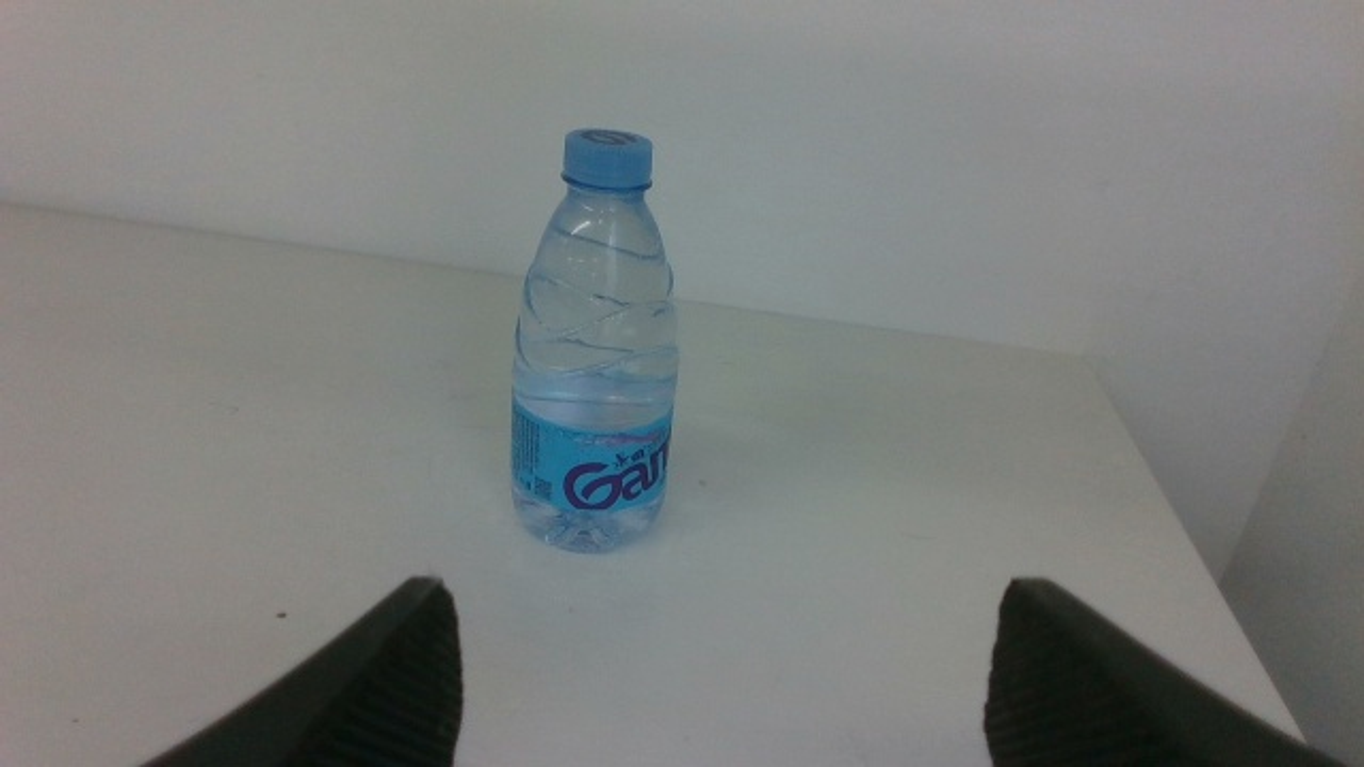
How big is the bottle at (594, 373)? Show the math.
Actual span ≈ 17.0 cm
Endpoints: (589, 551), (603, 131)
Apparent span = √((603 − 589)² + (551 − 131)²) = 420 px
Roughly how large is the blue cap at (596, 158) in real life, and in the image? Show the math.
Actual span ≈ 3.1 cm
Endpoints: (565, 158), (651, 158)
Apparent span = 651 − 565 = 86 px
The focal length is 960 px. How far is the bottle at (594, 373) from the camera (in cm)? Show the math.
Distance = focal length × actual span / apparent span = 960 × 17.0 / 420 = 38.9 cm
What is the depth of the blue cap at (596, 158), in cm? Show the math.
Distance = focal length × actual span / apparent span = 960 × 3.1 / 86 = 34.6 cm
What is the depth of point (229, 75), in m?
0.629
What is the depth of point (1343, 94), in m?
0.568
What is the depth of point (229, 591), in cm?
36.9
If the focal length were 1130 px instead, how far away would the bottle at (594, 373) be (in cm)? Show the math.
Distance = focal length × actual span / apparent span = 1130 × 17.0 / 420 = 45.7 cm
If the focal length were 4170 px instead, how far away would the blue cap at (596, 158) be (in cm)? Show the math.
Distance = focal length × actual span / apparent span = 4170 × 3.1 / 86 = 150.3 cm
